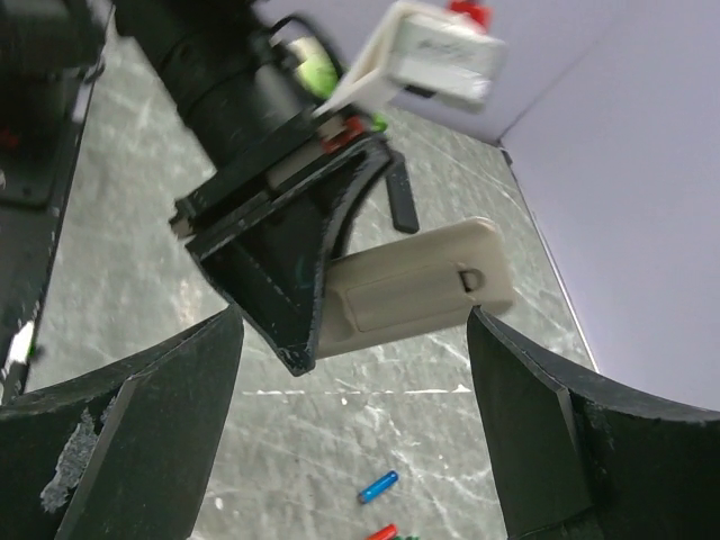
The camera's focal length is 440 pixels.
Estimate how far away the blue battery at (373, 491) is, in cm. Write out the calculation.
Actual span ≈ 4.5 cm
Endpoints: (359, 501), (398, 474)
Apparent span = √((398 − 359)² + (501 − 474)²) = 47 px
Depth = focal length × actual span ÷ apparent span = 440 × 4.5 ÷ 47 = 42.1 cm
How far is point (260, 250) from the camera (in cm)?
20.9
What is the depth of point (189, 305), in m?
0.402
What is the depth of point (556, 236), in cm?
81.7
